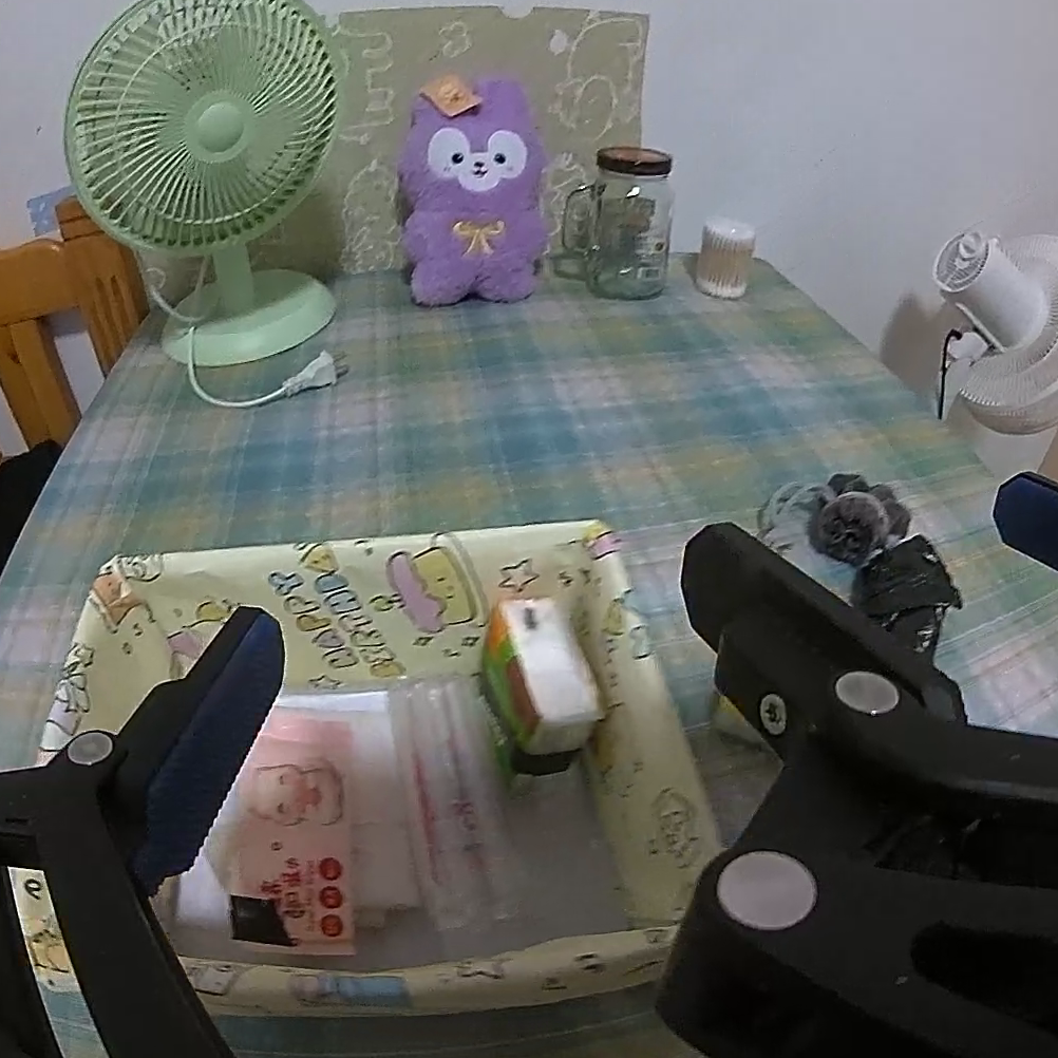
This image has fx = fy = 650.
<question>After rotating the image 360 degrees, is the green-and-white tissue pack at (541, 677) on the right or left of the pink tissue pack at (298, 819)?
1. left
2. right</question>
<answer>2. right</answer>
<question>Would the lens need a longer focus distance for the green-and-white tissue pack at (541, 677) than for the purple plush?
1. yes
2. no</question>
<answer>2. no</answer>
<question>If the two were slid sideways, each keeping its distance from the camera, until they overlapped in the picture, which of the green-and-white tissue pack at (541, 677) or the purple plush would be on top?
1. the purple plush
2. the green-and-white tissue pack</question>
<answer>2. the green-and-white tissue pack</answer>
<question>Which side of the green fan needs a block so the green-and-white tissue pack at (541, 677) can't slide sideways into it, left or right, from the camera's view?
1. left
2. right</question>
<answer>2. right</answer>
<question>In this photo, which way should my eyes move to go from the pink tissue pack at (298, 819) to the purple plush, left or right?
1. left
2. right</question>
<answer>2. right</answer>
